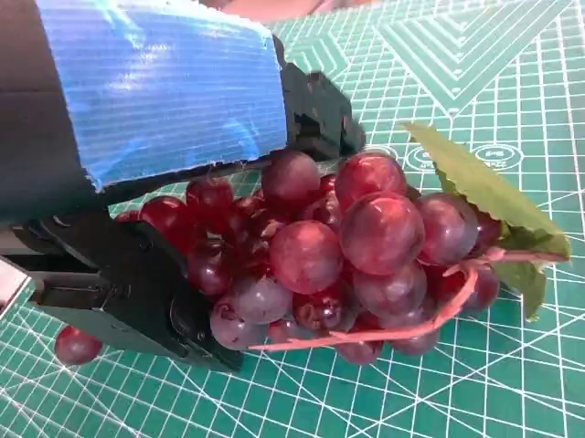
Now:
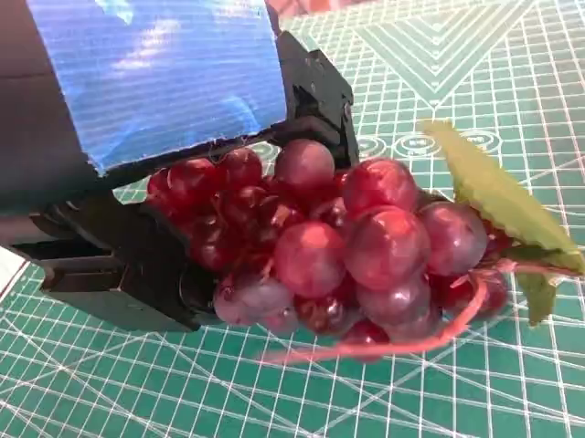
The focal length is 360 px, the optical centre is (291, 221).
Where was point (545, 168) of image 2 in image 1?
[569, 189]
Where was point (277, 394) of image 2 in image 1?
[264, 417]
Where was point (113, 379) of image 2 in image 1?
[109, 386]
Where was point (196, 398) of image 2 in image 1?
[185, 413]
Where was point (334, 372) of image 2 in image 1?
[323, 400]
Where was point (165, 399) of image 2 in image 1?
[156, 411]
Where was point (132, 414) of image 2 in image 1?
[123, 424]
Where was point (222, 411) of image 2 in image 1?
[210, 429]
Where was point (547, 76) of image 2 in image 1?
[581, 83]
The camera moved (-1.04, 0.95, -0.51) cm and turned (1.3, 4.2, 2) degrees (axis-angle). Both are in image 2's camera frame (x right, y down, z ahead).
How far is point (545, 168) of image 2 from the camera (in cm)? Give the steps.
Same point in image 1: (569, 189)
Lens distortion: small
With the camera's turn undone = (569, 189) rotated by (-1.3, -4.2, -2) degrees = (528, 190)
Disparity in y = 190 - 168 = 22 px
Pixels from centre = 190 - 221 = -31 px
Depth = (focal length * move down - pixels from centre * move ahead) / disparity = (360 * 0.95 - (-31) * (-0.51)) / 22 = (342 - 15.81) / 22 = 326.19 / 22 = 14.8 cm
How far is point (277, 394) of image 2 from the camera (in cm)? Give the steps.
Same point in image 1: (264, 417)
Lens distortion: small
With the camera's turn undone = (264, 417) rotated by (-1.3, -4.2, -2) degrees = (244, 431)
Disparity in y = 431 - 394 = 37 px
Pixels from centre = 431 - 221 = 210 px
Depth = (focal length * move down - pixels from centre * move ahead) / disparity = (360 * 0.95 - 210 * (-0.51)) / 37 = (342 - (-107.1)) / 37 = 449.1 / 37 = 12.1 cm
